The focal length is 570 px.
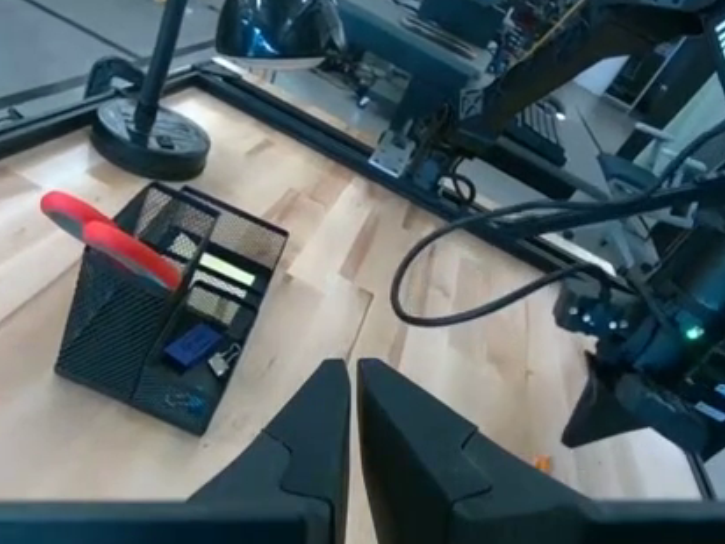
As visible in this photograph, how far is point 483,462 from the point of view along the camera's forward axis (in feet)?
0.220

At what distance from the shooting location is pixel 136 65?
672mm

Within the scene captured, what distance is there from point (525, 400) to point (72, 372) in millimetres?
348

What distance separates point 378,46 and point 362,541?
887 mm

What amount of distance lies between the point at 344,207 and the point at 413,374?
0.242 metres

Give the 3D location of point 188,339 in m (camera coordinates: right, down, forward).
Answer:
(-0.115, 0.045, 0.364)

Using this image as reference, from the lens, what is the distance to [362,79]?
104.0 centimetres

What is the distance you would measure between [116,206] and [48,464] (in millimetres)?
284

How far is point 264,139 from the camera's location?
2.334 ft

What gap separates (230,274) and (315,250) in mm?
106

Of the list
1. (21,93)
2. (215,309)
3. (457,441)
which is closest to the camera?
(457,441)

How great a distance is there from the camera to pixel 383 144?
86.0cm

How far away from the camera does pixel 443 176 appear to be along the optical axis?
80.4 centimetres

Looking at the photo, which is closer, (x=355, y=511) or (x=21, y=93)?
(x=355, y=511)

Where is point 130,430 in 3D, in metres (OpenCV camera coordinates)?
(-0.131, 0.089, 0.305)

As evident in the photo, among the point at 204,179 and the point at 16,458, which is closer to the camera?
the point at 16,458

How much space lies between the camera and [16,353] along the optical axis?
310 millimetres

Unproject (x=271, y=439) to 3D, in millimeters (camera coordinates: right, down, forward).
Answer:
(-12, 21, 71)

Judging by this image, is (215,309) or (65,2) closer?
(215,309)

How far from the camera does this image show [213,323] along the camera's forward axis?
0.385 meters

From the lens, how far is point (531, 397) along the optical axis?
19.21 inches

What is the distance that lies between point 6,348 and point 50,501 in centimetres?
10.3

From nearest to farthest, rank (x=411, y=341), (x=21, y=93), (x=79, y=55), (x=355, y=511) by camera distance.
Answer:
(x=355, y=511)
(x=411, y=341)
(x=21, y=93)
(x=79, y=55)
